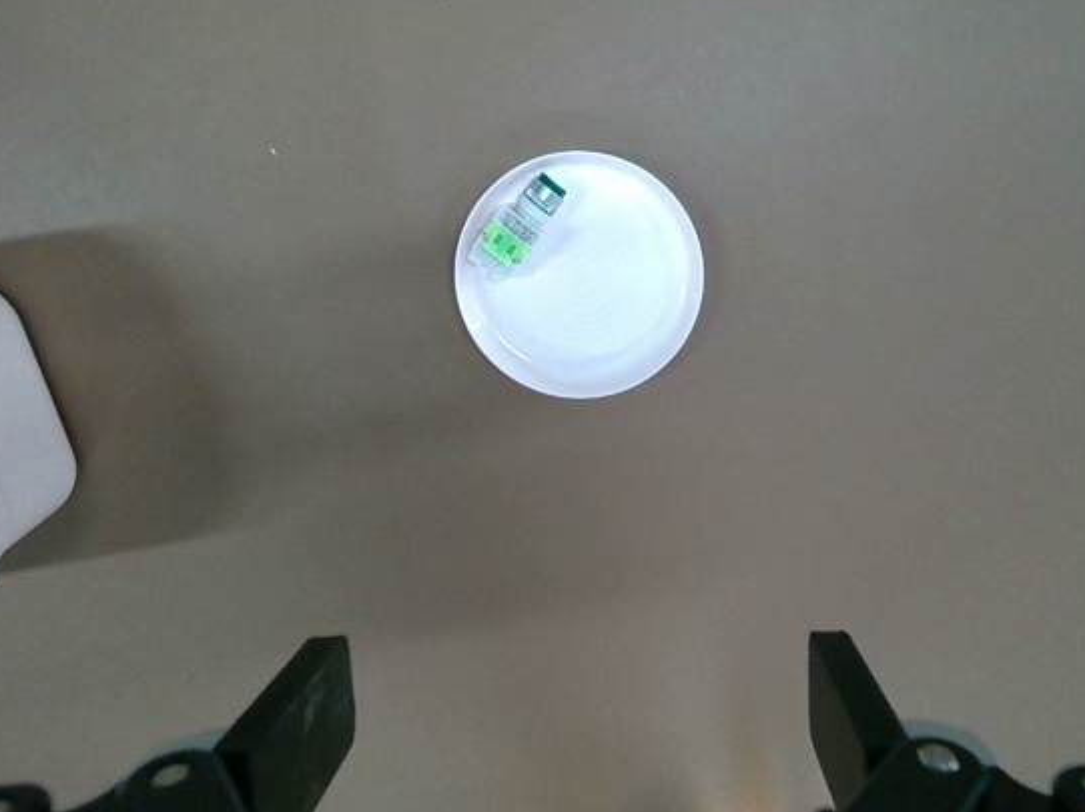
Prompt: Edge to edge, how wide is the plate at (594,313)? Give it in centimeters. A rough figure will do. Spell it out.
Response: Eighteen centimetres

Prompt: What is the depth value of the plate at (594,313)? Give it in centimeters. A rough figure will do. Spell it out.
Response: Sixty centimetres

